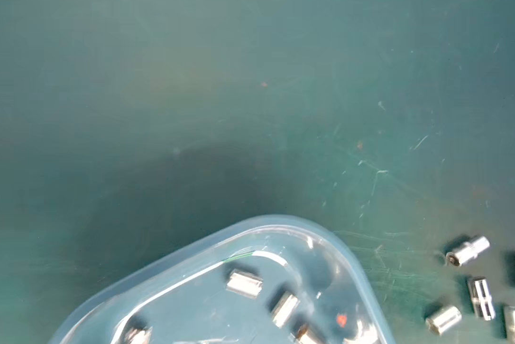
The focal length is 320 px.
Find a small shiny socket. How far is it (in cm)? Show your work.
Pixel: (480, 295)
Edge pixels: (475, 277), (487, 321)
Size in the image = √((487 - 475)² + (321 - 277)²) = 46 px
Physical size ≈ 3.1 cm
Depth = focal length × physical size / size in the image = 320 × 3.1 / 46 = 21.6 cm
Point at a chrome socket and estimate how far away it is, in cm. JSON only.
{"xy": [470, 249], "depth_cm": 22.4}
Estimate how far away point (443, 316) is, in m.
0.224
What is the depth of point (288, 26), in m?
0.225
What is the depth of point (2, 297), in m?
0.201
